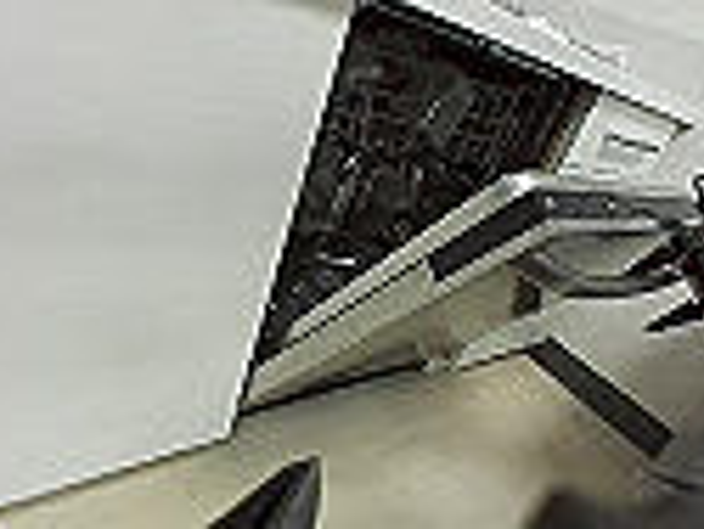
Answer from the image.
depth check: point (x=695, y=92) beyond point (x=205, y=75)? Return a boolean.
true
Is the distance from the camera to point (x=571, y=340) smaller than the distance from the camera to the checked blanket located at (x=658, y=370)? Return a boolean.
not in this picture
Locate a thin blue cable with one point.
not in view
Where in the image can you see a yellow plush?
not found
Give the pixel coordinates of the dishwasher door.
(x=487, y=267)
